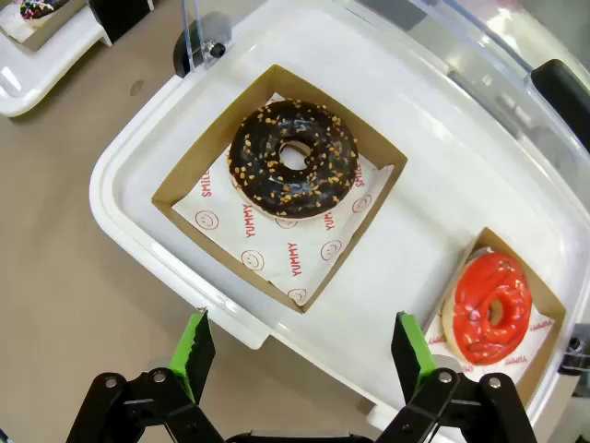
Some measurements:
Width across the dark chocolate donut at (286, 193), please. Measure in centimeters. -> Around 8.8cm.
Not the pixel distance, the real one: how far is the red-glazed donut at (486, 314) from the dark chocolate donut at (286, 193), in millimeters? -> Around 181mm.
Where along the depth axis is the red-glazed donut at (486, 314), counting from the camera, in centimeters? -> Around 22.9cm.
